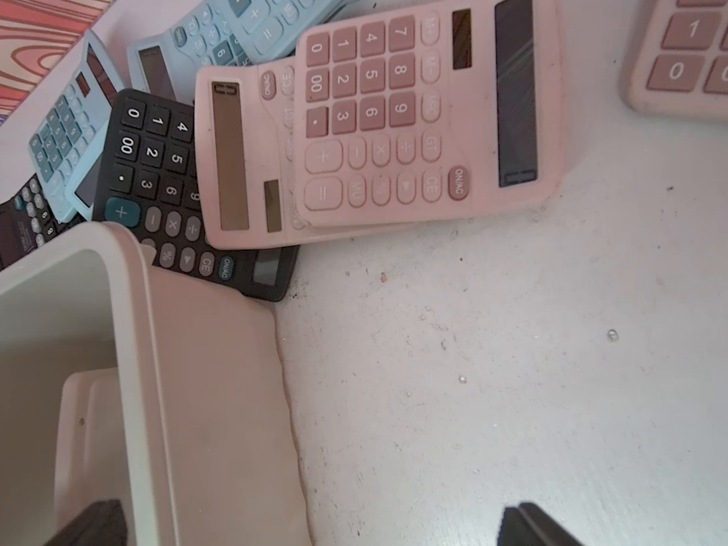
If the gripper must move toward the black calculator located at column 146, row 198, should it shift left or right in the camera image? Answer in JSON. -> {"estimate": "left"}
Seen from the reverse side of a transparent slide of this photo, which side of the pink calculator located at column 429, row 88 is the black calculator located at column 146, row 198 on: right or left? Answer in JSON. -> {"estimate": "right"}
